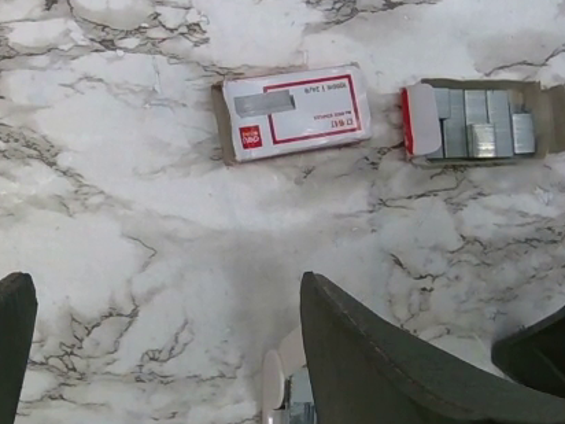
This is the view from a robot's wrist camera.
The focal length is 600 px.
Prompt: How wide is the box at (296, 111) where the fingers would close on it (centimeters)?
Response: 3.6

Prompt: How long is the box at (296, 111) please (centimeters)?
Response: 7.1

